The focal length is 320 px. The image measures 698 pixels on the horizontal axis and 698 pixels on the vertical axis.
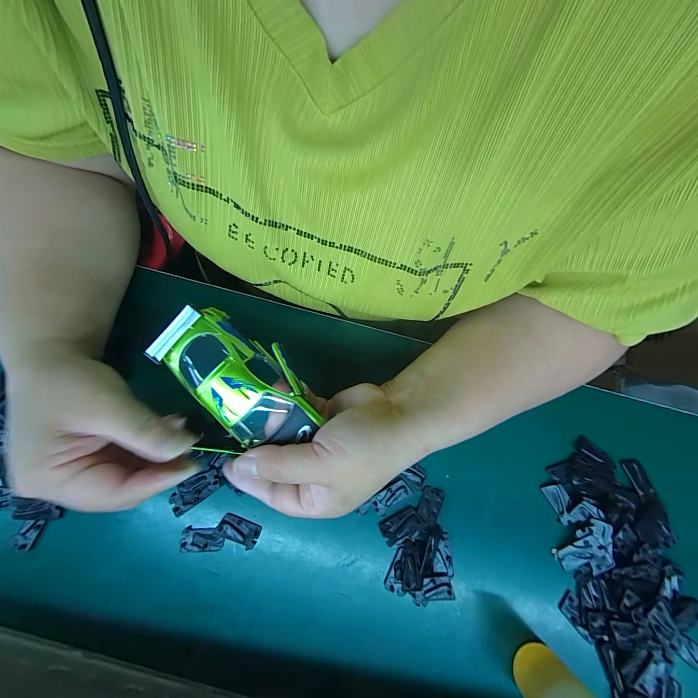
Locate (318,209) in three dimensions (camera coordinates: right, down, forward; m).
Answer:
(-0.018, -0.083, 0.189)

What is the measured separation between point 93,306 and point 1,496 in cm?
17.0

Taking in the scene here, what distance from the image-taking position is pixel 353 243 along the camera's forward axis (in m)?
0.20

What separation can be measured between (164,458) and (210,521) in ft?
0.35

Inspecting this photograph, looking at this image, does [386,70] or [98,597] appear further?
[98,597]

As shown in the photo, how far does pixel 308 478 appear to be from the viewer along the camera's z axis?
0.615 ft

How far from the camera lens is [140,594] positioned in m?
0.25

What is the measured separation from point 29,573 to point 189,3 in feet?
1.25

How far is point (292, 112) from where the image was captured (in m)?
0.17

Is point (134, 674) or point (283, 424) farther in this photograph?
point (134, 674)

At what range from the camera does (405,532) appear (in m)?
0.26

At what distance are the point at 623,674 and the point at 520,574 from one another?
9.3 centimetres

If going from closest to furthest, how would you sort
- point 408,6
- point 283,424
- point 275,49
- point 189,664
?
point 408,6 → point 275,49 → point 283,424 → point 189,664

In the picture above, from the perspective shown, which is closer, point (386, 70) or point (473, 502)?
point (386, 70)

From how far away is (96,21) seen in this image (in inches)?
5.82

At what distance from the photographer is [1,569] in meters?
0.24

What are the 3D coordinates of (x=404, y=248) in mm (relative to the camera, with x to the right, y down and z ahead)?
(33, -60, 190)

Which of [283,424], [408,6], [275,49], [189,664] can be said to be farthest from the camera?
[189,664]

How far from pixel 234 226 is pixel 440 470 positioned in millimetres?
250

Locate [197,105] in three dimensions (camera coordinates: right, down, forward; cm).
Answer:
(-7.7, -12.4, 16.3)

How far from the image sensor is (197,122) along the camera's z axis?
168 millimetres

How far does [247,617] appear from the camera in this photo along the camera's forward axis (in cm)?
24.7

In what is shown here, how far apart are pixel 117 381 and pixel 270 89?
195mm
